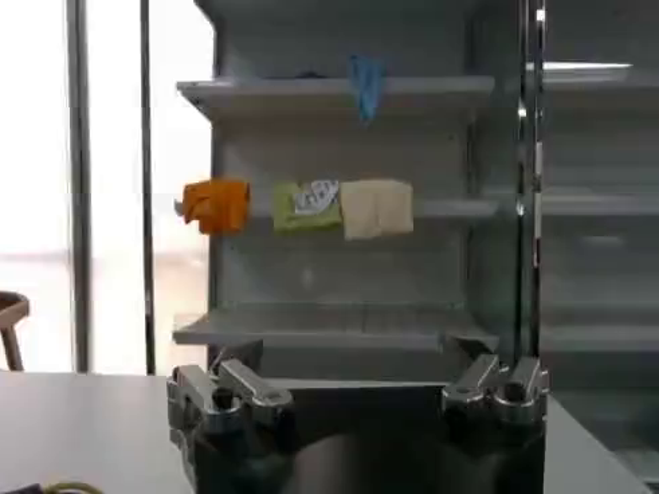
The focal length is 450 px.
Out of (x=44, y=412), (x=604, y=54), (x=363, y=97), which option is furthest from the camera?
(x=604, y=54)

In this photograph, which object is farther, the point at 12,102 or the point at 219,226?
the point at 12,102

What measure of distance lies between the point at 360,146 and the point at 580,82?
70.9 cm

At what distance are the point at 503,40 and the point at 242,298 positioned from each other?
115.8 cm

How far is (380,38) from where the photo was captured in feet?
5.180

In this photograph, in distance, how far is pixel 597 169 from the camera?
149.8cm

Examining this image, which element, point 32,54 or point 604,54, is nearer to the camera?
point 604,54

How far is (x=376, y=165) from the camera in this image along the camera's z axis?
1577 millimetres

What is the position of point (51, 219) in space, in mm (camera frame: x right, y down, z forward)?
(-1217, -120, 1977)

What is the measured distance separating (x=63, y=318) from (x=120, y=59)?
1144 mm

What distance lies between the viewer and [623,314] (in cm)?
139.5

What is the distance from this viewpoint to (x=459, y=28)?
5.052 feet

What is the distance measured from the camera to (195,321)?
4.479 ft

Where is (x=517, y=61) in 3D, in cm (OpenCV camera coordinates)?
(45.5, -44.8, 106.1)

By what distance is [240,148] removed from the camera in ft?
5.338

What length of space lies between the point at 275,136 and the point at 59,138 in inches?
40.98

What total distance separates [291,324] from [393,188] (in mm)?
499

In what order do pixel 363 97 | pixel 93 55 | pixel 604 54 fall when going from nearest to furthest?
pixel 363 97
pixel 604 54
pixel 93 55

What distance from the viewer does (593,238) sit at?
1.495m

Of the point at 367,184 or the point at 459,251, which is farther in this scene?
the point at 459,251

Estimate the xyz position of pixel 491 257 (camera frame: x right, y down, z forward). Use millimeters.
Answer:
(476, 30, 1284)

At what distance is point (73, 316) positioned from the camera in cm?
195.6

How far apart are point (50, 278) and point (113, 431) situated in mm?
1777
